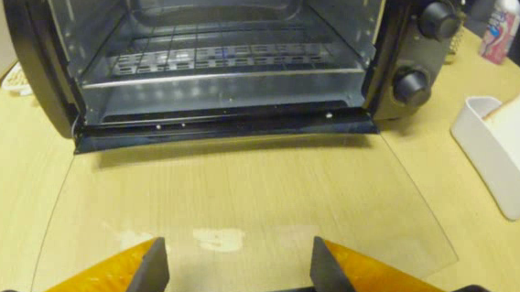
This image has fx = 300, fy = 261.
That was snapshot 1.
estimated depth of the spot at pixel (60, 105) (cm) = 19.8
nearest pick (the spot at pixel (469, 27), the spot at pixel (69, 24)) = spot at pixel (69, 24)
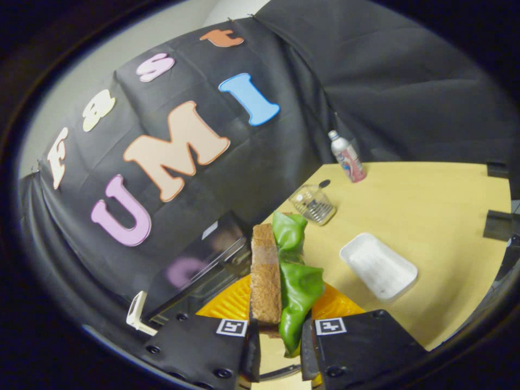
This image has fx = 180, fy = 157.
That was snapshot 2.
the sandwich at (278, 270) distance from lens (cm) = 9.2
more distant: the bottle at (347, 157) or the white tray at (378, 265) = bottle
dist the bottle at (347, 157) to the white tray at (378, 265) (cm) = 35.6
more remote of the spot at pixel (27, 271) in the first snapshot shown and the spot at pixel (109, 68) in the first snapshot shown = spot at pixel (109, 68) in the first snapshot shown
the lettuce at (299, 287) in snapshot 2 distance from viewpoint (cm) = 8.2
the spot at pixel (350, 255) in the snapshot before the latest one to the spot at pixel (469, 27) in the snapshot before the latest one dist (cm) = 102.5
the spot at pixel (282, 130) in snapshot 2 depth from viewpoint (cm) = 73.8
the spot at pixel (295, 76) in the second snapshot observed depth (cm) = 69.6
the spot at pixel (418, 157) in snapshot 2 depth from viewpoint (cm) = 58.5
